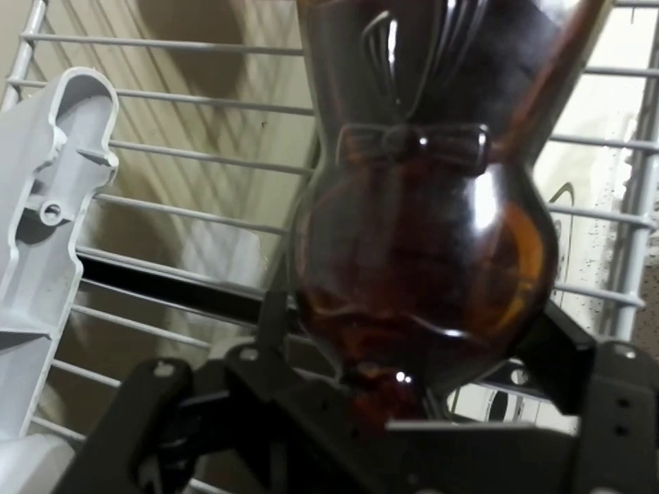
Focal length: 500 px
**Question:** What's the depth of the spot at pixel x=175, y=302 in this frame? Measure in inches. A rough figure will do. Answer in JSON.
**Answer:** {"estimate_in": 9}

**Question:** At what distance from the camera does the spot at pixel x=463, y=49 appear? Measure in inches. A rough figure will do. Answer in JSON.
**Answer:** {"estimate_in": 5}

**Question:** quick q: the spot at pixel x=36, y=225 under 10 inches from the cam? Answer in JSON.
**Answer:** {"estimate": true}

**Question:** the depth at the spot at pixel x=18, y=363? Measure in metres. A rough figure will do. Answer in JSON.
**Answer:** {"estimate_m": 0.22}

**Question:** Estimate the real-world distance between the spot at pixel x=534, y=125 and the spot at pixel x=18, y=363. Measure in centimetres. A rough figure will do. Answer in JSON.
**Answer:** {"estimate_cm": 22}

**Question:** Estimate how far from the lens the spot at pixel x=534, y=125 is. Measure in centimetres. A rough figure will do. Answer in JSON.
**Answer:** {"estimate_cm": 14}

